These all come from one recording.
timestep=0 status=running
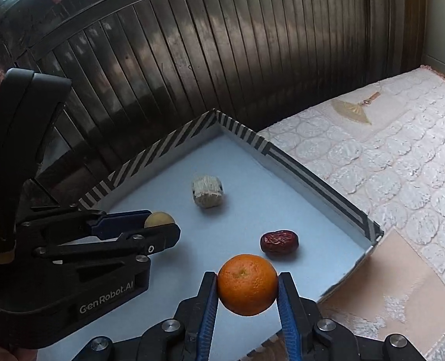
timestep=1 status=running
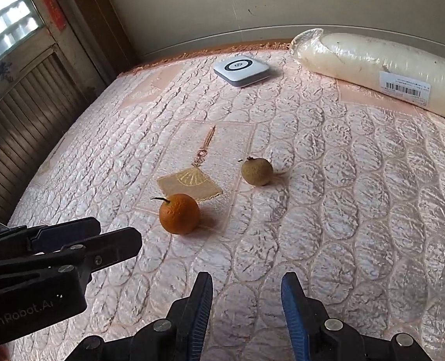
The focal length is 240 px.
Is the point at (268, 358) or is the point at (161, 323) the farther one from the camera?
The point at (268, 358).
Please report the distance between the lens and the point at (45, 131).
526 mm.
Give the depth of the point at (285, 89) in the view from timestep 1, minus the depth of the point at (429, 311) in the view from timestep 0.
183 mm.
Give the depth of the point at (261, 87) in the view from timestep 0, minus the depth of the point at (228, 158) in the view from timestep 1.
155 mm.
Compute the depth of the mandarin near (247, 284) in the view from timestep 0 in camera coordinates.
104 mm.
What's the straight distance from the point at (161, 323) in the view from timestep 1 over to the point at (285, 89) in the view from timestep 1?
294 mm.
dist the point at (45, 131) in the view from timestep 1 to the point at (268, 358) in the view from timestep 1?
712 mm.
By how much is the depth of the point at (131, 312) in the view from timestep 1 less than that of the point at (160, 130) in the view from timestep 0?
189 mm.
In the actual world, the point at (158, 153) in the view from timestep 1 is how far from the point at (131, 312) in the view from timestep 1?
178 mm.
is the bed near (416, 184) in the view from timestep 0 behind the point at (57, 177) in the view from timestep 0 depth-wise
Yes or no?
No.
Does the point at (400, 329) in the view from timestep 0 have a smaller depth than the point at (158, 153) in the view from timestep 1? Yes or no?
Yes.
